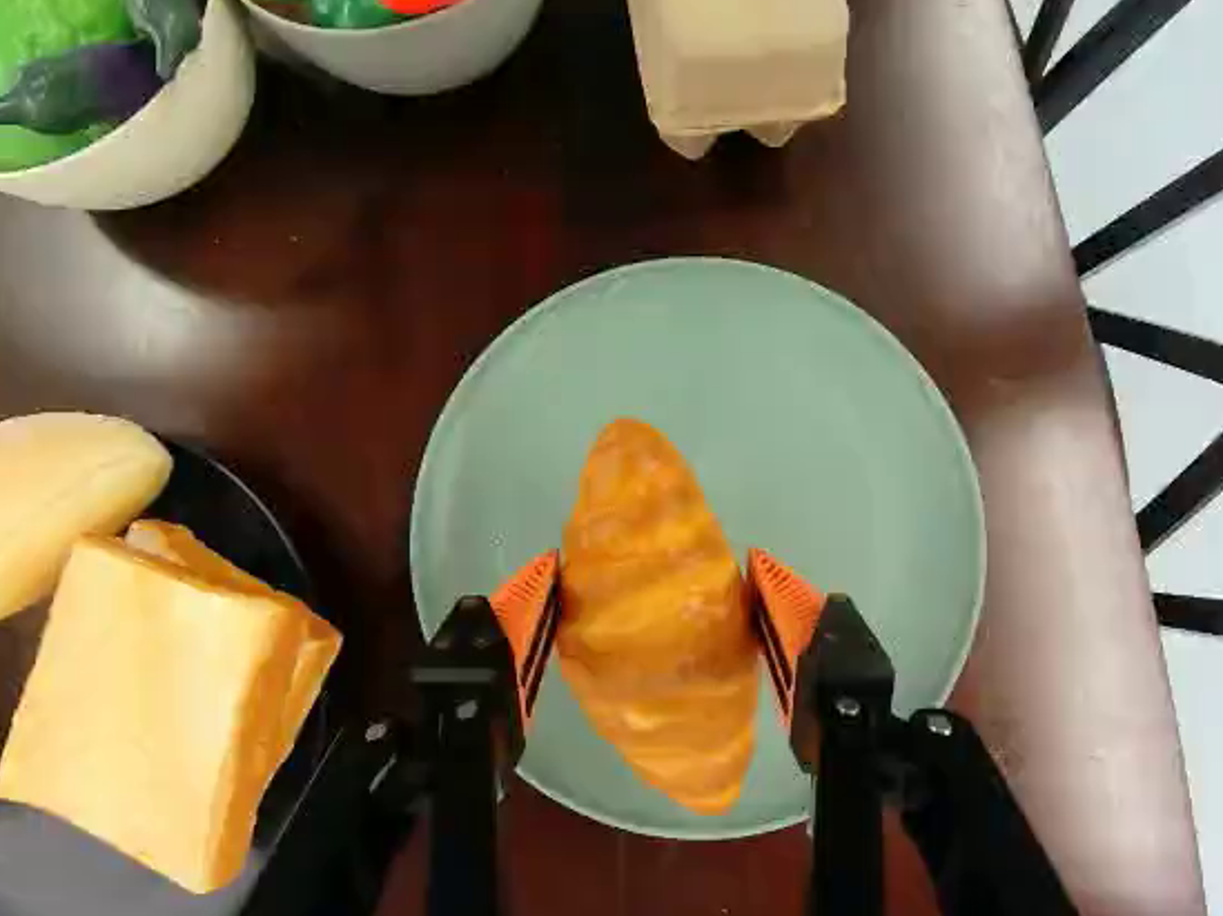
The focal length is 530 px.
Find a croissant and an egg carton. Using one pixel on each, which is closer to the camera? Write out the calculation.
Croissant: pixel (651, 656), depth ≈ 15.5 cm
Egg carton: pixel (738, 18), depth ≈ 22.1 cm
Depths: 15.5 < 22.1
Closer to the camera: croissant
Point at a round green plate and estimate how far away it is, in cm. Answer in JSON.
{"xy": [858, 466], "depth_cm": 25.0}
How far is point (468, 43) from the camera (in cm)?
24.6
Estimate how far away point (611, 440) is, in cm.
17.4
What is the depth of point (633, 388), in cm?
25.6
